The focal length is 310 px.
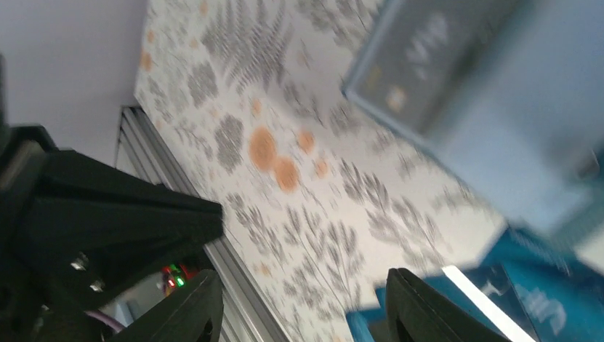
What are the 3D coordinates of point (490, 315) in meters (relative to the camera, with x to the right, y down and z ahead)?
(0.102, 0.078, 0.166)

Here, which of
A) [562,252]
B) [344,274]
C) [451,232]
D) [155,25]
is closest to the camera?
[562,252]

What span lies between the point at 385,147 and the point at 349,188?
42 millimetres

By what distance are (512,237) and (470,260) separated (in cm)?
2.6

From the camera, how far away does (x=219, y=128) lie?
350 mm

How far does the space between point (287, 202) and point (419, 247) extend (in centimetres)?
12.2

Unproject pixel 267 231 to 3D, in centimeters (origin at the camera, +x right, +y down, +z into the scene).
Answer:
(-3.4, 5.9, 30.1)

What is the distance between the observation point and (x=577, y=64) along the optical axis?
0.13 m

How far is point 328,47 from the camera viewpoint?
0.23 m

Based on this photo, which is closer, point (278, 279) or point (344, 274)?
point (344, 274)

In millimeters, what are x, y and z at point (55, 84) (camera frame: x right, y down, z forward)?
(-393, -137, 494)

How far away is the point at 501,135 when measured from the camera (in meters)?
0.15

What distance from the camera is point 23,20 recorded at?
428 millimetres

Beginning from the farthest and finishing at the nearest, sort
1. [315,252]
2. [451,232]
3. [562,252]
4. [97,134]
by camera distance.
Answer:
[97,134] → [315,252] → [451,232] → [562,252]

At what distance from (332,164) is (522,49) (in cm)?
13.4

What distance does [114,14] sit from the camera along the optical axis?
48.7 cm

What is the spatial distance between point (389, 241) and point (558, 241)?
0.09m

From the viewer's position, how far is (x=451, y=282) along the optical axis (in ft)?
0.59

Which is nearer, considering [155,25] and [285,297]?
[285,297]

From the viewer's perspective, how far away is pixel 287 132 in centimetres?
27.2

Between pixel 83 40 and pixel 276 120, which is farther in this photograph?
pixel 83 40

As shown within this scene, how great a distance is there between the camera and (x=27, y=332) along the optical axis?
0.13 m

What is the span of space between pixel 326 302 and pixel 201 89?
0.904ft
